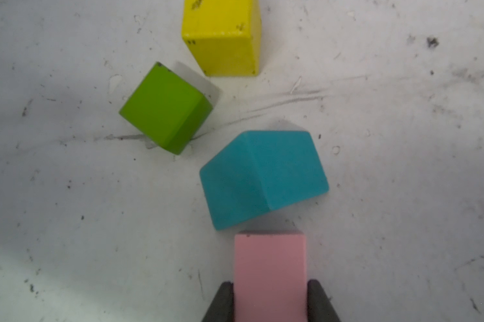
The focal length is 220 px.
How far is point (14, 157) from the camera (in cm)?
11.9
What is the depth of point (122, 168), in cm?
11.3
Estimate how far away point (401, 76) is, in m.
0.111
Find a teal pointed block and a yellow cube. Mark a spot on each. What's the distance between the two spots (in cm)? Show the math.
Teal pointed block: at (261, 178), depth ≈ 8.0 cm
Yellow cube: at (222, 30), depth ≈ 8.8 cm
Offset across the image ≈ 5.7 cm
Depth offset = 8.8 - 8.0 = 0.8 cm
Total distance = √(offset across the image² + depth offset²) = √(5.7² + 0.8²) = 5.8 cm
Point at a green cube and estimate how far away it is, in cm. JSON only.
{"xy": [166, 109], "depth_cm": 10.0}
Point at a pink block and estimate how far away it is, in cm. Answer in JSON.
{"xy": [269, 265], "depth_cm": 8.6}
